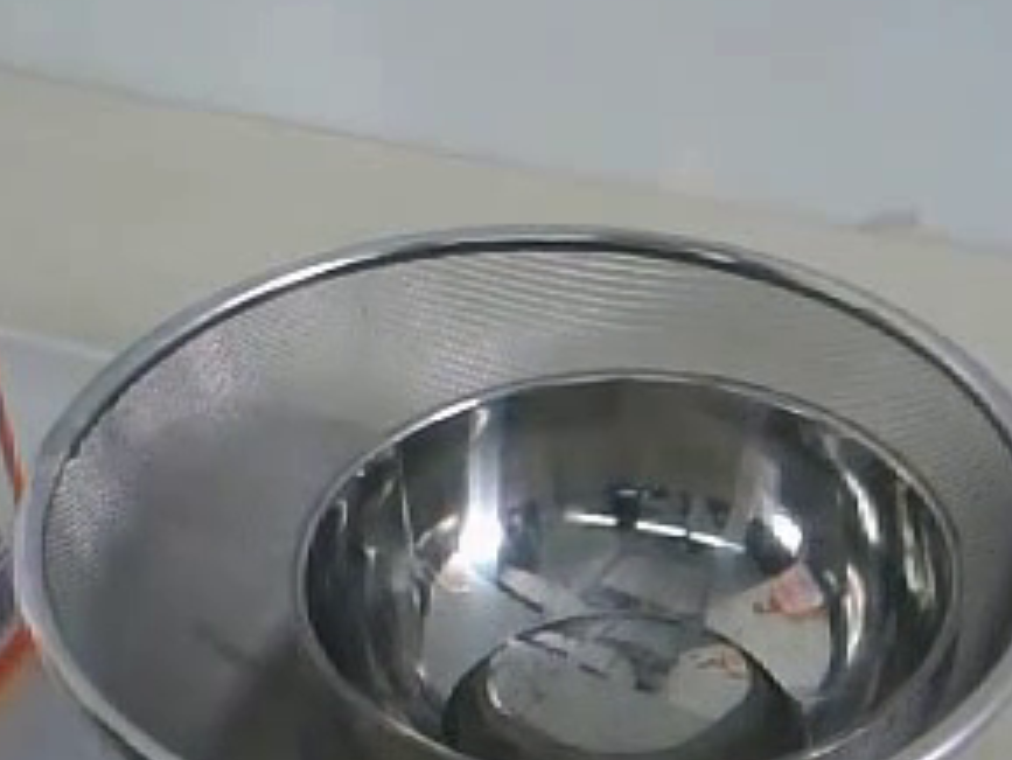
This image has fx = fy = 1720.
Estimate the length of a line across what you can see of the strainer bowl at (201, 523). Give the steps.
Physical size: about 20.5 cm
Opposite edges: (75, 402), (984, 720)
Size in pixels = sqrt((984 - 75)^2 + (720 - 402)^2) = 963 px
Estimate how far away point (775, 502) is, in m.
0.42
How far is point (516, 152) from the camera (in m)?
0.67
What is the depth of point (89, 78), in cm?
72.1
